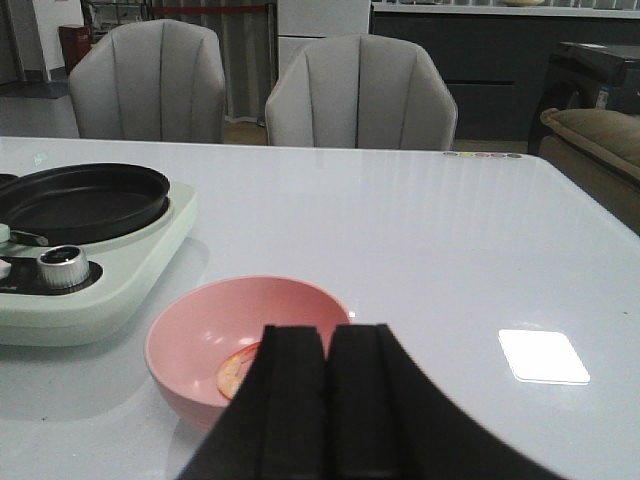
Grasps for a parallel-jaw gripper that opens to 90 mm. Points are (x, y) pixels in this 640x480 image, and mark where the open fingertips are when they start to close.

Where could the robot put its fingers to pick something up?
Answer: [[23, 283], [104, 265]]

